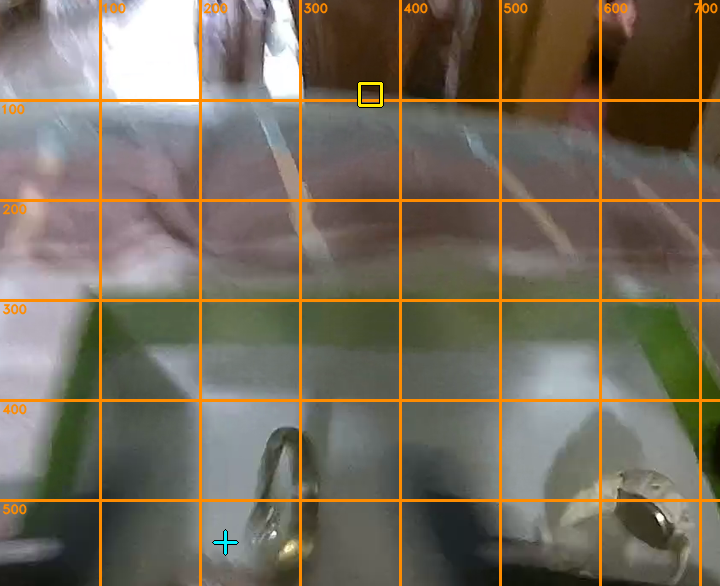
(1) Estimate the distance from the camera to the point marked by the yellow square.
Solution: About 80.7 cm.
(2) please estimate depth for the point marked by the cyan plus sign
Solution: About 18.1 cm.
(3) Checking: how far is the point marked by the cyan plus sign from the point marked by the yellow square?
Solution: About 75.6 cm.
